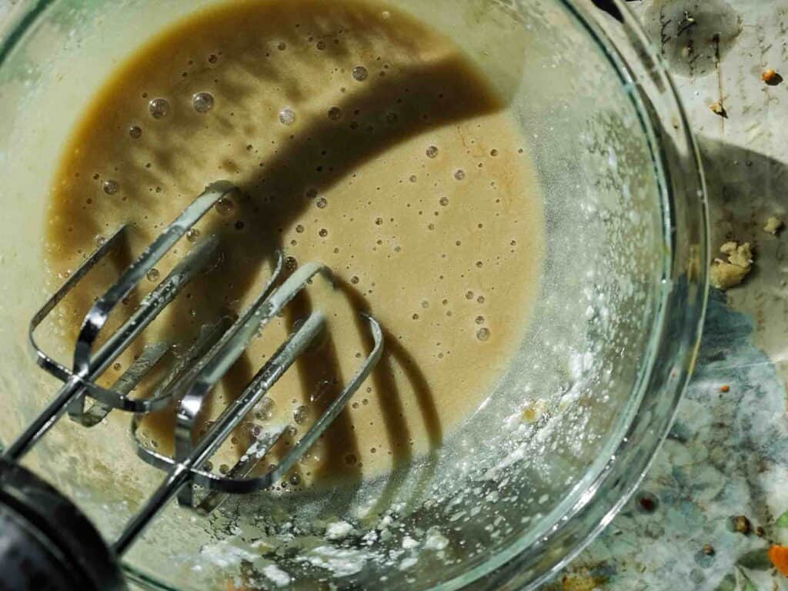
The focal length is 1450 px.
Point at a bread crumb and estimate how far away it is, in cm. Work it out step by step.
Pixel: (731, 265)
Edges: (716, 288), (748, 242)
Apparent span = √((748 - 716)² + (288 - 242)²) = 56 px
Physical span ≈ 1.9 cm
Depth = focal length · physical span / apparent span = 1450 · 1.9 / 56 = 49.2 cm
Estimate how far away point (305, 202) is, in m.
0.504
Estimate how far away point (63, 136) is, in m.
0.505
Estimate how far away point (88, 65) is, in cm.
49.8
